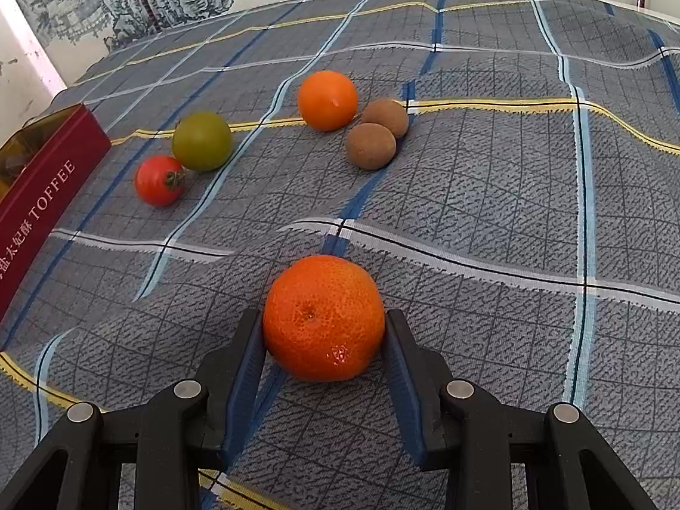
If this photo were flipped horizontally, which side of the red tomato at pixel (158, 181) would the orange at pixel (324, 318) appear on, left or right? Left
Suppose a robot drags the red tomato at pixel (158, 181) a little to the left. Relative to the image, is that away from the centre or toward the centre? Away from the centre
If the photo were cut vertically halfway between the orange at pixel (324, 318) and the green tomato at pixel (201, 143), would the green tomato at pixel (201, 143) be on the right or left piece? Left
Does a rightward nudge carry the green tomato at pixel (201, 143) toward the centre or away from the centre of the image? Toward the centre
